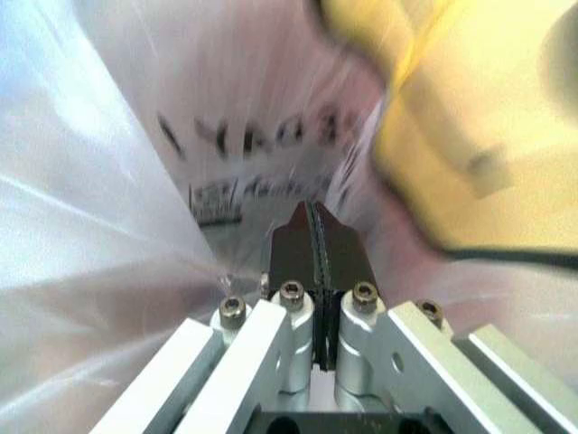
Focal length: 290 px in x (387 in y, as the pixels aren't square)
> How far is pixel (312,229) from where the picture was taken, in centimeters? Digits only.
12.4
